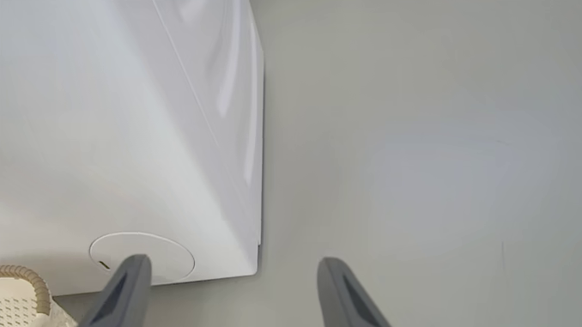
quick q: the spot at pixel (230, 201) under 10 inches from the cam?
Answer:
No.
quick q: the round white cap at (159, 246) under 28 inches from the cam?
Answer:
Yes.
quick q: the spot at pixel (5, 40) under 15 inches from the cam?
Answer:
Yes.
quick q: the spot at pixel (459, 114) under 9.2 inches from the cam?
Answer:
No.
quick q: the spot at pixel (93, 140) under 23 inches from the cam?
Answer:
Yes.
